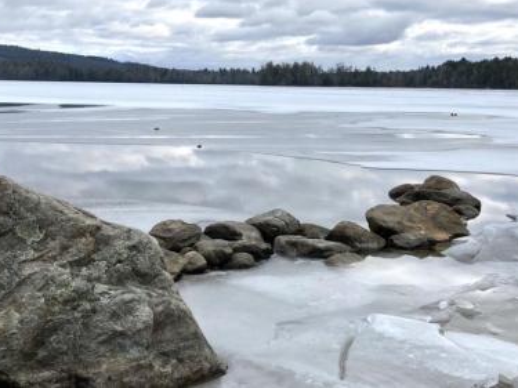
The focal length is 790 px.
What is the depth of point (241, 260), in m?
9.258
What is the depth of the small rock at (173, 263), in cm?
863.7
